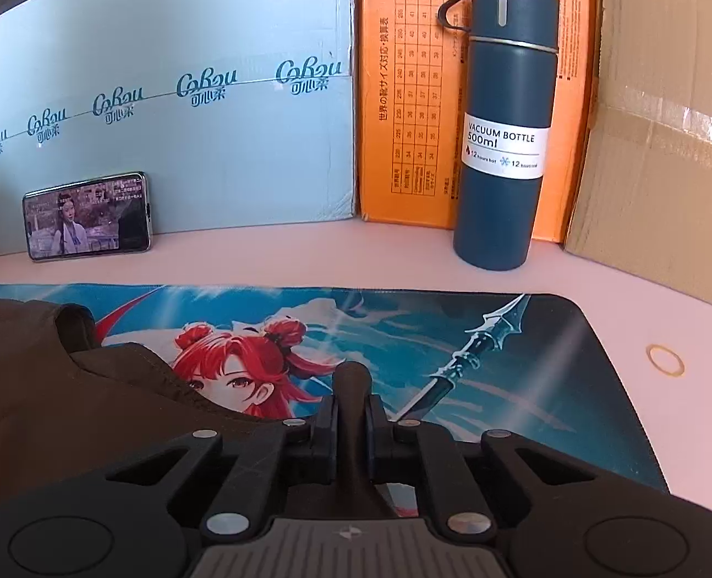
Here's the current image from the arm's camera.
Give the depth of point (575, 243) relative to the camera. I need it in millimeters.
335mm

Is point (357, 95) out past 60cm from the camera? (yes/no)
no

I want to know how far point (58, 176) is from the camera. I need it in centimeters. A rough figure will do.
33cm

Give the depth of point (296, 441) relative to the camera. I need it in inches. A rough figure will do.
4in

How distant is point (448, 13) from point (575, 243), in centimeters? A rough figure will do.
23cm

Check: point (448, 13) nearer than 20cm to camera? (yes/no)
no

